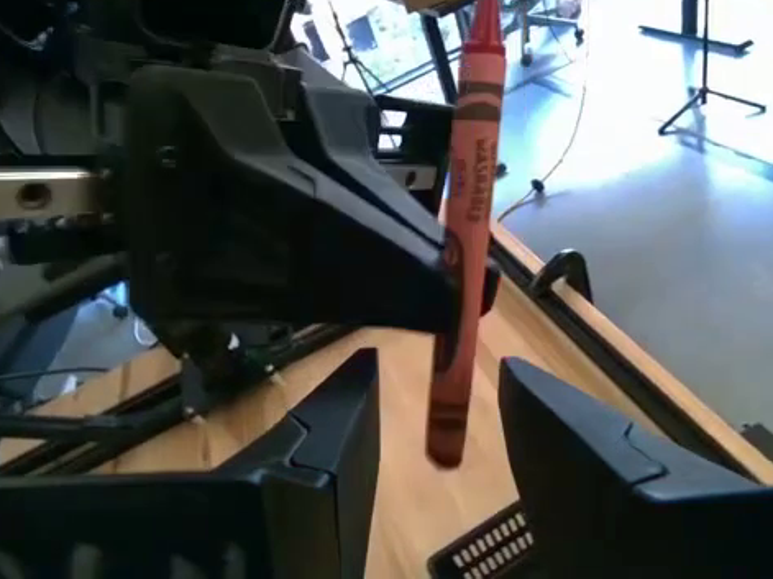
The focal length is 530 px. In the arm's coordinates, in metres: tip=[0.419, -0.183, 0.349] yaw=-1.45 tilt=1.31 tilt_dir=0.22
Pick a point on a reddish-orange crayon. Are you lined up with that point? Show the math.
Reddish-orange crayon: at (481, 76)
Spot straight below the gripper: (454, 374)
Error right in the picture ≈ 0.020 m
Error up in the picture ≈ 0.019 m
Picture right, in the arm's axes = (cos(yaw), sin(yaw)) = (cos(-1.45), sin(-1.45)) = (0.121, -0.993)
Picture up, in the arm's axes = (-sin(yaw), cos(yaw)) = (0.993, 0.121)
Move = error right × picture right + error up × picture up = 0.020 × (0.121, -0.993) + 0.019 × (0.993, 0.121) = (0.021, -0.018) m
New position = tip + move = (0.419, -0.183) + (0.021, -0.018) = (0.440, -0.201) m
Distance to move = √(0.021² + (-0.018)²) = 0.028 m
Lined up (within 0.02 m)? 0.028 ≥ 0.02, so no
